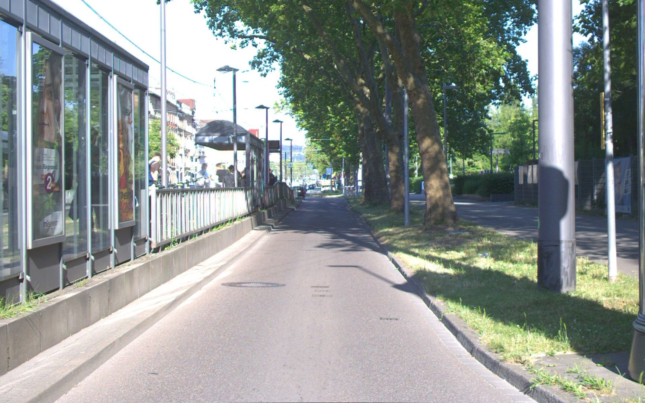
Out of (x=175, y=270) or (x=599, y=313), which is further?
(x=175, y=270)

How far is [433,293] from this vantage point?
16752 mm

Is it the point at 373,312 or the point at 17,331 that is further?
the point at 373,312

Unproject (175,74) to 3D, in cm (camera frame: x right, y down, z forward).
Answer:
(-246, -208, 1955)

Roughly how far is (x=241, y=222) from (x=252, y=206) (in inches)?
195

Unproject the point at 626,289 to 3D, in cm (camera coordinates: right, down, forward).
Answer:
(401, 120, 1506)

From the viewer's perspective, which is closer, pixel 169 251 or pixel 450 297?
pixel 450 297

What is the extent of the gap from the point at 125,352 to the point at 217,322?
9.26ft

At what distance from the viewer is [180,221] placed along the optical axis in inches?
732

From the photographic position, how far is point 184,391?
8706mm

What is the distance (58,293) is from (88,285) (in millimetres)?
811

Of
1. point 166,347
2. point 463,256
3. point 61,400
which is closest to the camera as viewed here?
point 61,400

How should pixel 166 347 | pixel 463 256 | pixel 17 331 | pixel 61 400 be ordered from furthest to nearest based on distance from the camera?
pixel 463 256
pixel 166 347
pixel 17 331
pixel 61 400

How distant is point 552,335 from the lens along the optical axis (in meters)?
11.2

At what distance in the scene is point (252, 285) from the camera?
18.2 metres

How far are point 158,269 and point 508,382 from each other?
22.8 feet

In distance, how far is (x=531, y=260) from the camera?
2074 centimetres

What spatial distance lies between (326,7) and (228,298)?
3223cm

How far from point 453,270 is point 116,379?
38.4 ft

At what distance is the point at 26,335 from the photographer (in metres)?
8.89

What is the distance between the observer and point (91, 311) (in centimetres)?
1120

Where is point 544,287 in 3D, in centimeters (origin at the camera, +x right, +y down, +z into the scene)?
(315, 126, 1620)

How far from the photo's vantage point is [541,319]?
12.9 metres
